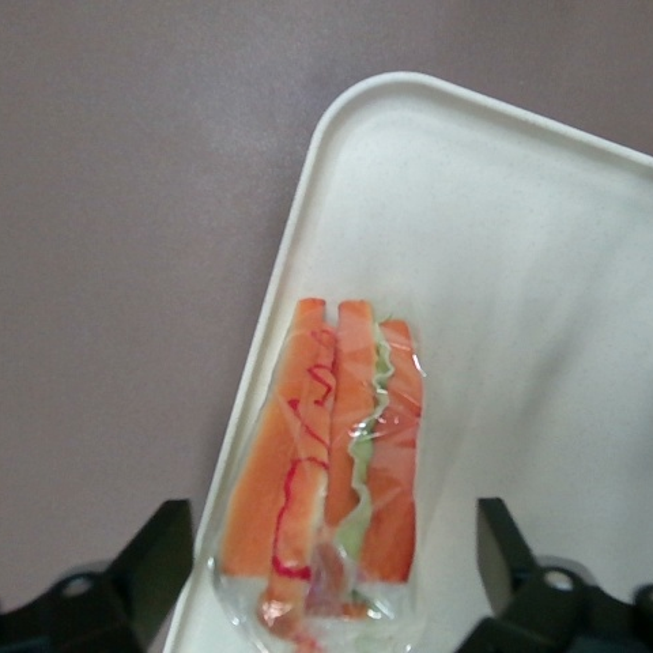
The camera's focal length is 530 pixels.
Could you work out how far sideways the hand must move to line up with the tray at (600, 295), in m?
right: 0.100m
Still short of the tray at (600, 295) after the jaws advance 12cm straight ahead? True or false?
false
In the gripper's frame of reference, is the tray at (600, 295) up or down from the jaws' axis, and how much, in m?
up: 0.059m
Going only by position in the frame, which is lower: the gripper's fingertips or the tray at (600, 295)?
the gripper's fingertips
